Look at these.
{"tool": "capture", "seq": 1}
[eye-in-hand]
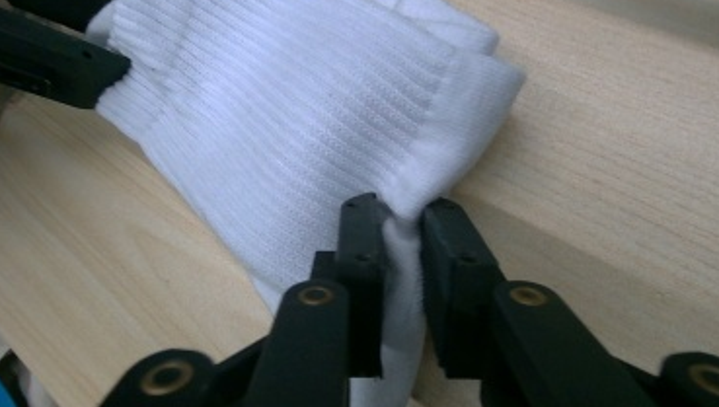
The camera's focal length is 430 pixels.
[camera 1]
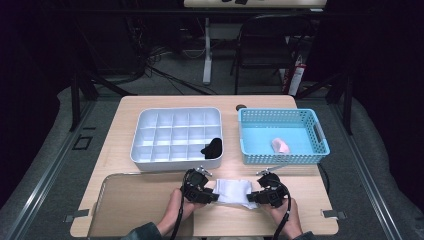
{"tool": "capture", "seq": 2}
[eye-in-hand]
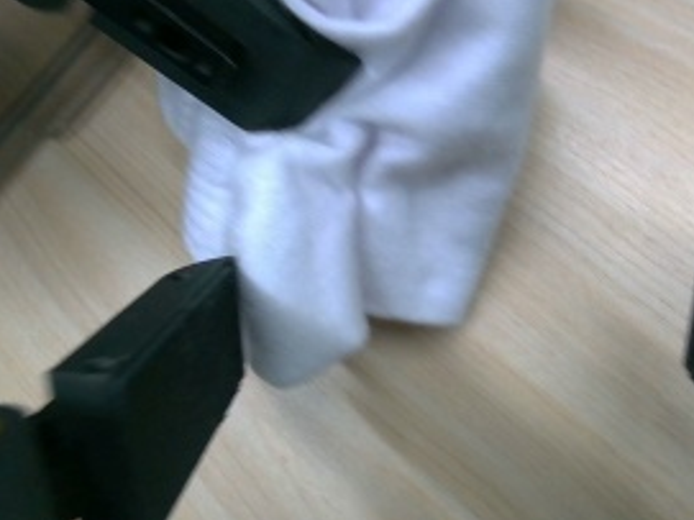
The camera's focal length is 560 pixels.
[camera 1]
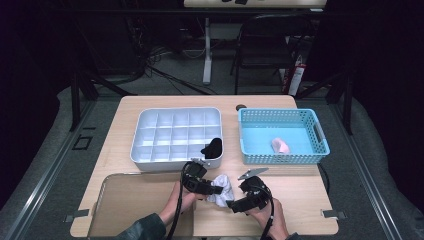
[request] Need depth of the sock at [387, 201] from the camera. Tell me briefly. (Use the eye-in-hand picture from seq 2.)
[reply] 4.3 inches or so.
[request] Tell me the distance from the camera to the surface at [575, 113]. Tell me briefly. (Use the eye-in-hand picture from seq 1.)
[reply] Close to 4.2 inches.
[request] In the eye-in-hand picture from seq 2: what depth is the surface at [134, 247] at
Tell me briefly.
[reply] Depth: 6.1 inches.
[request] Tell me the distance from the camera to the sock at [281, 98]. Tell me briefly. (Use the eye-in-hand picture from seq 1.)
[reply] Approximately 4.0 inches.
